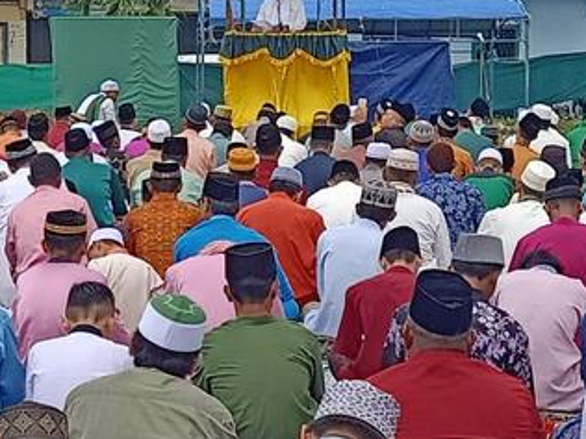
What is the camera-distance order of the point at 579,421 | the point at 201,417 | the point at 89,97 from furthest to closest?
the point at 89,97
the point at 579,421
the point at 201,417

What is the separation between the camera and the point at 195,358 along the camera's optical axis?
5814 millimetres

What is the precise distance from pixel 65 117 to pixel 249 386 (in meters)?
8.79

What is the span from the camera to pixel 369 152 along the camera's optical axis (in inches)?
471

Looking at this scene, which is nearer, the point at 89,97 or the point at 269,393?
the point at 269,393

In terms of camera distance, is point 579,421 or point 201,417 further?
point 579,421

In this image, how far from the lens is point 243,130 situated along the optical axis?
16.6 m

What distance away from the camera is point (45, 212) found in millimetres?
9659

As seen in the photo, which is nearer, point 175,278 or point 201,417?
point 201,417

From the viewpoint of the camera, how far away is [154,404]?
5297 millimetres

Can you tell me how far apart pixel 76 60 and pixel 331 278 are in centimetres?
1203

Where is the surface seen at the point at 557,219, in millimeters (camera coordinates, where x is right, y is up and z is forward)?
(1327, 0, 8740)

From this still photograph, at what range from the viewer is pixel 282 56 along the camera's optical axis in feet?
59.6

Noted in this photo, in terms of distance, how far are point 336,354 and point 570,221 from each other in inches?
63.9

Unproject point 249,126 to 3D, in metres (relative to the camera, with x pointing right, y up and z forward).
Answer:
(-0.41, 0.86, 16.15)

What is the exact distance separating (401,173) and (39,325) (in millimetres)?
2879

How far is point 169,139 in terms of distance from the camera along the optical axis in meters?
12.1

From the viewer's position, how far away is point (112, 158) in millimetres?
13112

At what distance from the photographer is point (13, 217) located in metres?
9.83

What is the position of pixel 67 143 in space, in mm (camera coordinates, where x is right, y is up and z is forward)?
(-1480, 500, 11400)

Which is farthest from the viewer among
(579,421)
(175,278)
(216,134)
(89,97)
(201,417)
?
(89,97)

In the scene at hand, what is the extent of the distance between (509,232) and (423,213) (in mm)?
483

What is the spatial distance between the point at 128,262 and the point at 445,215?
2643 mm
